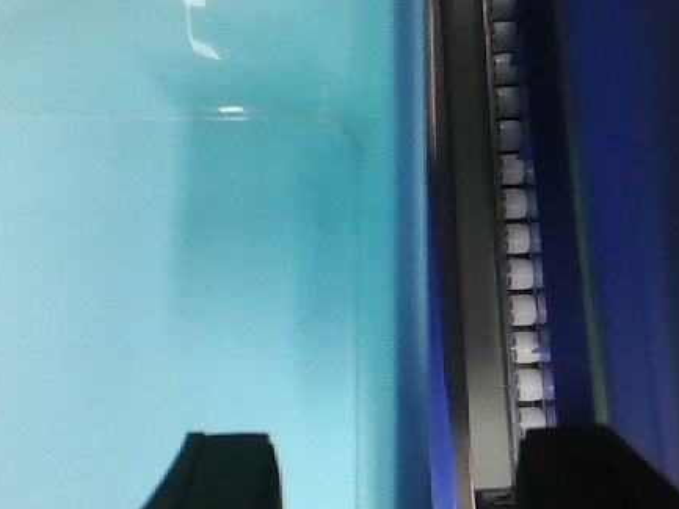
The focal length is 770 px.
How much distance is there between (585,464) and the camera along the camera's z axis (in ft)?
0.312

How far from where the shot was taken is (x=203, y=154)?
22.4 centimetres

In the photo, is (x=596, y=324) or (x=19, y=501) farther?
(x=19, y=501)

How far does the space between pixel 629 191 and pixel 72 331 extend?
0.474ft

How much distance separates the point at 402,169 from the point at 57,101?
130 mm

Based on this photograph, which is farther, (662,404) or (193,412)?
(193,412)

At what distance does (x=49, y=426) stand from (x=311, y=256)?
0.081m

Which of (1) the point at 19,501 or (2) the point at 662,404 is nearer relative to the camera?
(2) the point at 662,404

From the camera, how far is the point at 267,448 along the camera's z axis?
10.5 centimetres

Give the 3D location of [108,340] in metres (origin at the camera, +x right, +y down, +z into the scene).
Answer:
(-0.059, 0.022, 0.206)

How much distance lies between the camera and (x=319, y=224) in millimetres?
229

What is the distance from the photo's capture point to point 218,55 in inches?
8.61

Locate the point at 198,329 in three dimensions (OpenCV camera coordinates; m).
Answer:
(-0.037, 0.020, 0.207)

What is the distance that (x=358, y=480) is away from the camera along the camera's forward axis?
0.228 m

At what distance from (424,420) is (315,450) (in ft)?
0.369

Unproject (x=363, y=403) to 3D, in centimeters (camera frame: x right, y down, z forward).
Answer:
(0.7, 4.4, 23.0)

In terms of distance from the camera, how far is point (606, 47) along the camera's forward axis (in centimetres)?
19.0

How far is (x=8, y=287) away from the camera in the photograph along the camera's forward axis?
0.217 metres

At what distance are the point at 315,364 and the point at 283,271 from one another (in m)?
0.028

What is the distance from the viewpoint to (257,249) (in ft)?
0.728

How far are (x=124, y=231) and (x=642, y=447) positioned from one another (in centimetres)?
14.4
